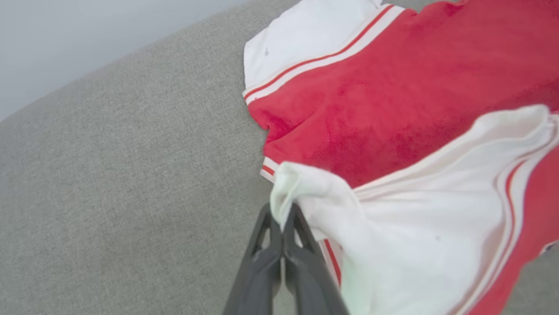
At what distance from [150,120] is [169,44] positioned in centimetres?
8.8

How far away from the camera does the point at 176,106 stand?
26.4 centimetres

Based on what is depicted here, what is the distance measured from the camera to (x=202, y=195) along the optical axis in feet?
0.753

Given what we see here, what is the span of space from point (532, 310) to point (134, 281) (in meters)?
0.290

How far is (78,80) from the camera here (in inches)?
11.88

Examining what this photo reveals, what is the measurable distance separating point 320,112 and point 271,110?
0.040 metres

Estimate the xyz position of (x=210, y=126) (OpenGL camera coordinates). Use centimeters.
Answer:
(-6.0, 2.7, -24.9)

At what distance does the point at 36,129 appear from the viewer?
290 mm

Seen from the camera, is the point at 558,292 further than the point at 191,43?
No

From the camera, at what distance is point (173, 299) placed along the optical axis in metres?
0.210

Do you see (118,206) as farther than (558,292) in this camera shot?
Yes

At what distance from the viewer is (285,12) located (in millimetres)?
280

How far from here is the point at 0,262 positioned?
252 mm

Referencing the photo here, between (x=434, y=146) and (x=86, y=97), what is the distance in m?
0.328

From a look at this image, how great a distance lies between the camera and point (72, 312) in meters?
0.223

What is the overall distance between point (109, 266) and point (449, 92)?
1.014 feet

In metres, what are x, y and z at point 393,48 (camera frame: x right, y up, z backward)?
(0.099, 0.094, -0.243)

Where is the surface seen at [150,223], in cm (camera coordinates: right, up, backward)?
(-10.6, -5.5, -23.1)

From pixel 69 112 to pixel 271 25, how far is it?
0.223 meters

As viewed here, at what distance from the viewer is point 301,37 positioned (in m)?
0.260
